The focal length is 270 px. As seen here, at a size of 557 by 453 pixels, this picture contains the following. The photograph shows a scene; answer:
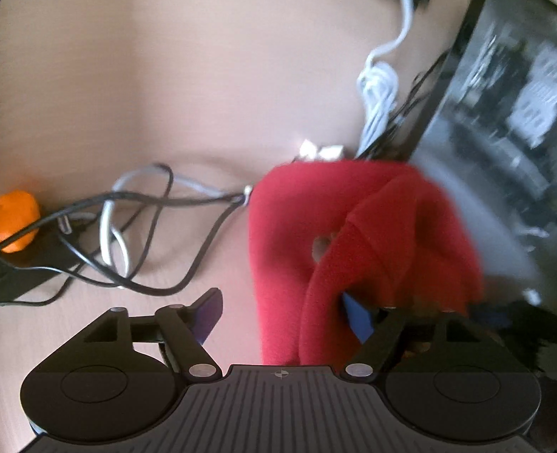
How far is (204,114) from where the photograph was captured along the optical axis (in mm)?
267

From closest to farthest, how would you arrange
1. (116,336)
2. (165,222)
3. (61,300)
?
1. (116,336)
2. (61,300)
3. (165,222)

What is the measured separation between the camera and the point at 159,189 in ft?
0.87

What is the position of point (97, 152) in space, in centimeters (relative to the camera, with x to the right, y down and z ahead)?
(-18.7, -7.6, 21.9)

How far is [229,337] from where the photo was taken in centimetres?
19.0

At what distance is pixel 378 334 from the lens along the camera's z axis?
7.6 centimetres

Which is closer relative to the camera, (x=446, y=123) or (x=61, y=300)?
(x=61, y=300)

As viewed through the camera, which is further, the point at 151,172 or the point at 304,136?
the point at 304,136

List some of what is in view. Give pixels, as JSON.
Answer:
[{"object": "garment", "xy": [290, 250]}]

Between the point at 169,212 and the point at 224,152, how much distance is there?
102 millimetres

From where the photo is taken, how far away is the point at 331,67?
0.30 meters

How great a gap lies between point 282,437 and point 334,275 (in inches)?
4.09

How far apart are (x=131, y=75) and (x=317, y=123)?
253mm

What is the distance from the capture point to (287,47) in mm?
252

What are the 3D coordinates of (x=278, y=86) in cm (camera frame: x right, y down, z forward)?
(0.0, -16.7, 28.8)

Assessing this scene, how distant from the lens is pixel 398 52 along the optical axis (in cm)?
31.0

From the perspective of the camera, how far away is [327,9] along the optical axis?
22.8cm

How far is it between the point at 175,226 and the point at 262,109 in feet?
0.56
